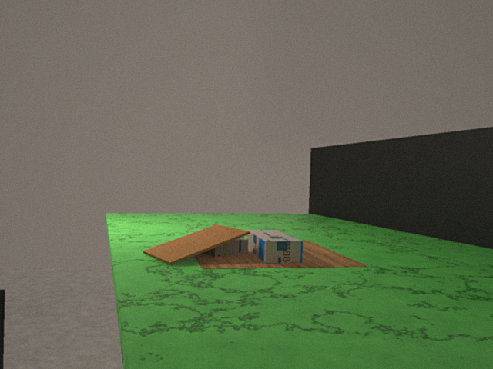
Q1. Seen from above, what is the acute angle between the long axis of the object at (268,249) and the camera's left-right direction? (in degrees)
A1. around 78°

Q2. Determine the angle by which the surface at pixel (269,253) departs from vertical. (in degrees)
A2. around 0°

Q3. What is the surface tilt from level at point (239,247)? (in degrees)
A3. around 90°

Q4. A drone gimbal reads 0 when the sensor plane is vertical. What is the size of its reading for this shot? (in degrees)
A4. around 1°

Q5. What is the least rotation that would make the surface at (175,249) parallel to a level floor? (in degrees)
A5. around 15°

